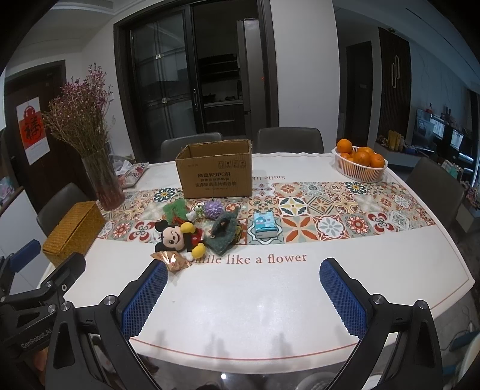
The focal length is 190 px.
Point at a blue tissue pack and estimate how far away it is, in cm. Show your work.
Location: (264, 227)
Edges: (253, 226), (277, 224)
Span in pixels = √((277 − 253)² + (226 − 224)²) = 24 px
Real span ≈ 6.0 cm
Depth = focal length × real span / span in pixels = 190 × 6.0 / 24 = 47.5 cm
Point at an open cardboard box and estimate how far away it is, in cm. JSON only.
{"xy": [216, 174], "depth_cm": 56.1}
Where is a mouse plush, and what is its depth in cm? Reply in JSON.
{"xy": [179, 235], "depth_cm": 42.3}
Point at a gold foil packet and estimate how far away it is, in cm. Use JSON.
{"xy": [170, 261], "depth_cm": 37.6}
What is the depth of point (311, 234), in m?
0.45
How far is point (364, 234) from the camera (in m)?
0.43
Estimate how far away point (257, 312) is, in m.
0.31
